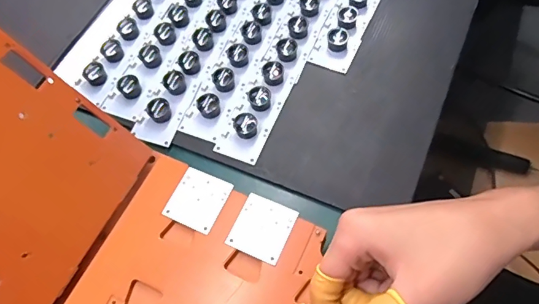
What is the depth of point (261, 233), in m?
0.362
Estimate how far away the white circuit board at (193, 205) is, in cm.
38.0
